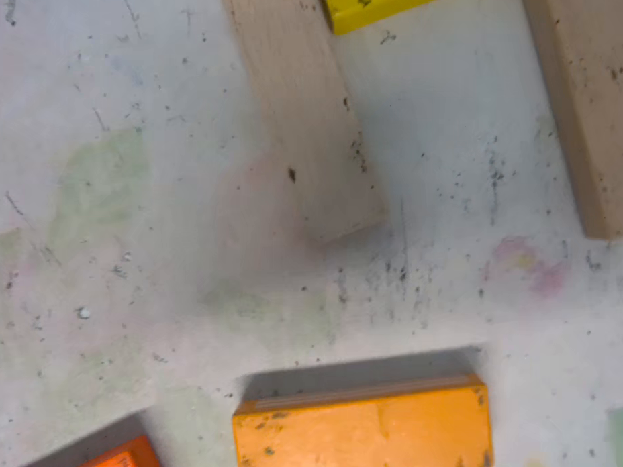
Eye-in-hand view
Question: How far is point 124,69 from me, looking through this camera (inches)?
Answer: 6.6

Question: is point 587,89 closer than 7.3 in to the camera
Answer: yes

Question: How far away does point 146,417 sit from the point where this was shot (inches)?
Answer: 6.6

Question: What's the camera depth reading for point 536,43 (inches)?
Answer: 6.1

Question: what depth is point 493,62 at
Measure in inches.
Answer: 6.2

